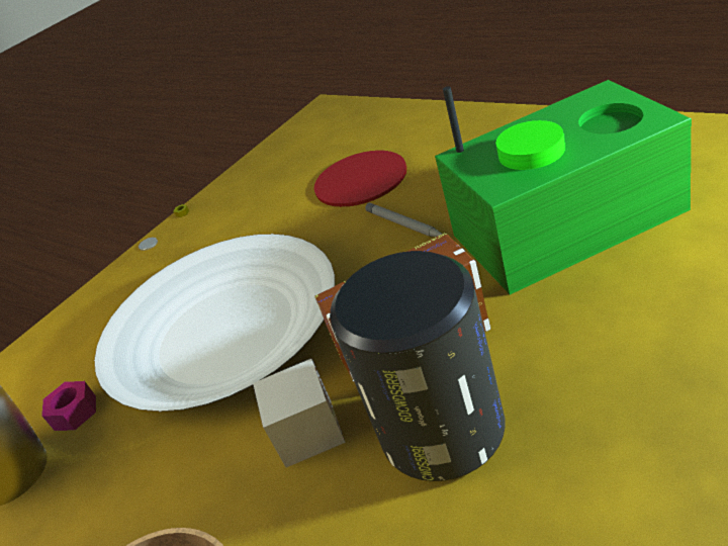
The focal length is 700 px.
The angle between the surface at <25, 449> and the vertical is 6 degrees.
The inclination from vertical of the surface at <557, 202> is 0 degrees.
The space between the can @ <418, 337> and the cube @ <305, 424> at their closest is 0.9 inches.
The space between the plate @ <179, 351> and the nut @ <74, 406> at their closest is 0.6 inches.
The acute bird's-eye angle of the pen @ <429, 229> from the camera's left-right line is 48 degrees.
